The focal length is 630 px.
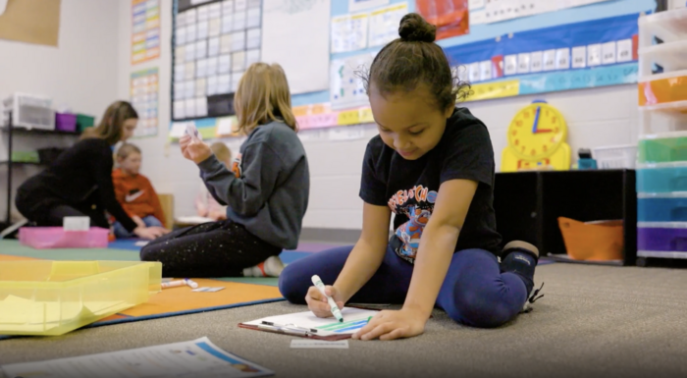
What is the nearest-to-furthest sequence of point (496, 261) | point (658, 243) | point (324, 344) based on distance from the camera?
point (324, 344)
point (496, 261)
point (658, 243)

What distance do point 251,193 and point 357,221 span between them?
1.80 meters

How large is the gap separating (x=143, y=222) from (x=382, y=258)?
3183mm

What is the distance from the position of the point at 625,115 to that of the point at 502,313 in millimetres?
1916

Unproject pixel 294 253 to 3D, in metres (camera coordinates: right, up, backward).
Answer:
(-0.22, -0.29, -2.81)

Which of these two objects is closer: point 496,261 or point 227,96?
point 496,261

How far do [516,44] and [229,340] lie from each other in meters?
2.40

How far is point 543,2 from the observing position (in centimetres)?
291

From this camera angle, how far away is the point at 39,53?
4.69 meters

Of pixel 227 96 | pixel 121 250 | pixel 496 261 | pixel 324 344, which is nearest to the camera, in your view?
pixel 324 344

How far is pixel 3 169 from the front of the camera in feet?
14.8

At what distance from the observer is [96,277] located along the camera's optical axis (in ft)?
3.67

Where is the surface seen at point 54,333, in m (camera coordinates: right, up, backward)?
(-0.47, -0.24, -1.03)

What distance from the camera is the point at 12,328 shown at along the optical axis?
40.1 inches

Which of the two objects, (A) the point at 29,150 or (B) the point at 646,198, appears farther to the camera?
(A) the point at 29,150

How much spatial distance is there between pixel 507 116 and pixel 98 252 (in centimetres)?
200

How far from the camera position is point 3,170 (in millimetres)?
4500

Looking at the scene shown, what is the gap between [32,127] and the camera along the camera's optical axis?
14.1 ft

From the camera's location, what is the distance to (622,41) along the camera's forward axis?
2676 millimetres

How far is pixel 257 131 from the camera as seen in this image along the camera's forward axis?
6.19 feet

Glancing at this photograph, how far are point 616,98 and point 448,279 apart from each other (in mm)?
1908

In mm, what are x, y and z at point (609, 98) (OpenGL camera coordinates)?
(1160, 393, -2729)

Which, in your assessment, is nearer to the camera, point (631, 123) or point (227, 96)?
point (631, 123)
